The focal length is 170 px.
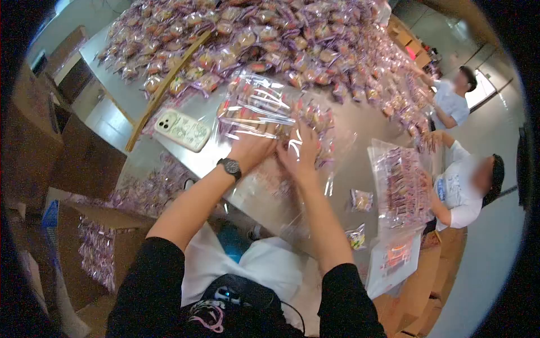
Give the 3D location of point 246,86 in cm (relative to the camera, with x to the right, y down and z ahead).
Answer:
(-5.4, -21.7, 43.1)

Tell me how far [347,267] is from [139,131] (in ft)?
2.048

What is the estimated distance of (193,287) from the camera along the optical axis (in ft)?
1.221

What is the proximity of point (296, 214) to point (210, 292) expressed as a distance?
343 mm

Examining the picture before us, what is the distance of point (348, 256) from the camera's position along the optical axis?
283mm

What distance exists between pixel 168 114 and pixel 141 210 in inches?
30.69

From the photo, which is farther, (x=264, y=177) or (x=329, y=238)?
(x=264, y=177)

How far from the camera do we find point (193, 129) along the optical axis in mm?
437

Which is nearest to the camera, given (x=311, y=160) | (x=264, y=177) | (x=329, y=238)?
(x=329, y=238)

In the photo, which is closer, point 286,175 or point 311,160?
point 311,160

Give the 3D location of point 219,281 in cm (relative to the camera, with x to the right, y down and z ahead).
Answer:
(-13.8, 33.4, 41.5)

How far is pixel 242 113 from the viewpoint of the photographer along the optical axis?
1.354 feet

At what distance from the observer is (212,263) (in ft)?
1.450

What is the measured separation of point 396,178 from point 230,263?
2.252ft

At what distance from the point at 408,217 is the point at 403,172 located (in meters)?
0.185

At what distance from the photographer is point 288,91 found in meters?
0.526

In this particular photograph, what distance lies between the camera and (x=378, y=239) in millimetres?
495

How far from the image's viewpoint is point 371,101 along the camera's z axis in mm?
652

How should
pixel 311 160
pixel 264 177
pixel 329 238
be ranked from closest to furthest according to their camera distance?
pixel 329 238 < pixel 311 160 < pixel 264 177

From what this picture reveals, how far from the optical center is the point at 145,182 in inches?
35.42

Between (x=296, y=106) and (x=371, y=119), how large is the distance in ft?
1.336

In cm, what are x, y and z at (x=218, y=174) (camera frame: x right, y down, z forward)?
(-9.3, 1.3, 32.9)

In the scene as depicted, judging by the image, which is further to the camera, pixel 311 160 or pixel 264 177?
pixel 264 177
